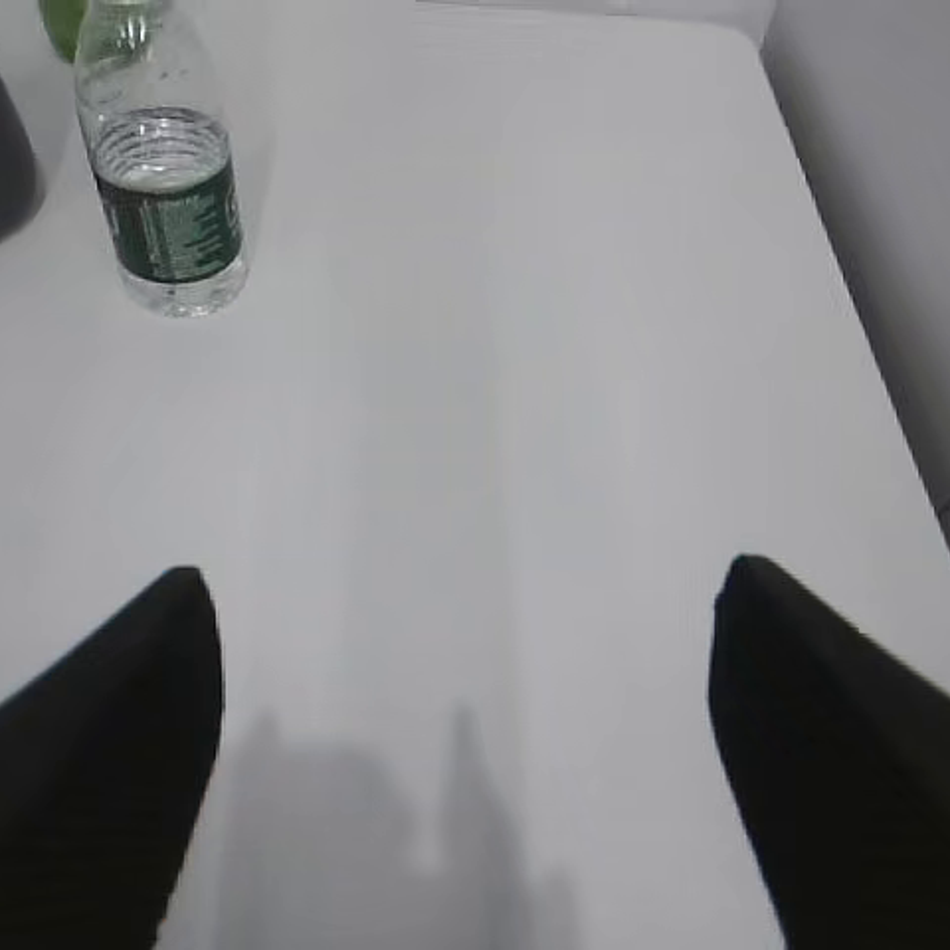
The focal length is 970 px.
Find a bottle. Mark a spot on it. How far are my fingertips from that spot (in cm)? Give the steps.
Where the fingertips would meet: at (474, 642), depth: about 12.1 cm
Bottle: at (155, 137), depth: about 39.7 cm
Forward = object depth - fingertip depth = 39.7 - 12.1 = 27.6 cm
Right of the fingertips: about -13.2 cm
Down from the fingertips: about -14.8 cm
Total distance = sqrt(forward^2 + right^2 + down^2) = sqrt(27.6^2 + (-13.2)^2 + (-14.8)^2) = 34.0 cm
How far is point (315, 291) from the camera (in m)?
0.457
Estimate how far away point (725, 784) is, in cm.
35.2
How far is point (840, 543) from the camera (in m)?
0.409
